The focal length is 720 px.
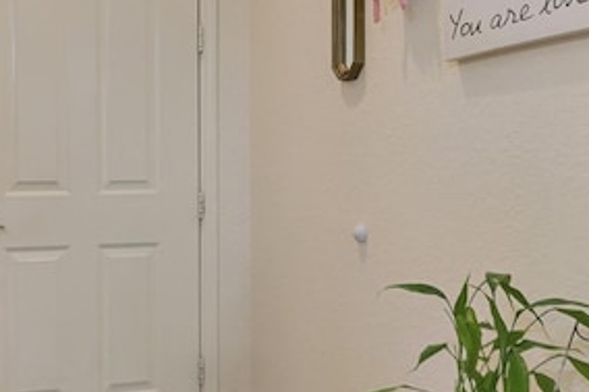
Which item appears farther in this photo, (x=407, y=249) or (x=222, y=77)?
(x=222, y=77)

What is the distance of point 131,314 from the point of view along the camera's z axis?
2592 mm

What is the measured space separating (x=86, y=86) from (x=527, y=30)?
155 cm

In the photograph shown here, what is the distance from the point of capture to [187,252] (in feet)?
8.78

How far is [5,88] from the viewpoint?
2.34 meters

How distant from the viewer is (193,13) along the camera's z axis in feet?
8.63

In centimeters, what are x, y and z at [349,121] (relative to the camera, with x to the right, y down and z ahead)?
(15, -22, 211)

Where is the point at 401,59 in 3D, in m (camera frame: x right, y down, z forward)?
(0.26, -0.35, 1.90)

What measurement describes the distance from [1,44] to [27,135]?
327 mm

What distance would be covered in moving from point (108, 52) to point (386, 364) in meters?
1.42

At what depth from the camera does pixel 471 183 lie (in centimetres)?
166

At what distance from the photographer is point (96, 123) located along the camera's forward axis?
249cm

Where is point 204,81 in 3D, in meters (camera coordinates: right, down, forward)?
(-0.34, -0.43, 2.66)

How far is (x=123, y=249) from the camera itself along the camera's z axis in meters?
2.57

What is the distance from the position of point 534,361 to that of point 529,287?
0.14 meters

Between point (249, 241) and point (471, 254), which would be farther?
point (249, 241)

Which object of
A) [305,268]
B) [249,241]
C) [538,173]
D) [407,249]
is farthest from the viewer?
[249,241]

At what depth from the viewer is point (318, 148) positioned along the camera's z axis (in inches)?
89.1

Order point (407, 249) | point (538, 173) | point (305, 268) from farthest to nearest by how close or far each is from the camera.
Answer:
point (305, 268) → point (407, 249) → point (538, 173)

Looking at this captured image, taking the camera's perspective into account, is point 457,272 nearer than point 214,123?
Yes

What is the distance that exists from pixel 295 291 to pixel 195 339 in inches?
20.4

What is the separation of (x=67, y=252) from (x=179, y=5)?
3.26 ft

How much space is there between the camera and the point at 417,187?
1.84 metres
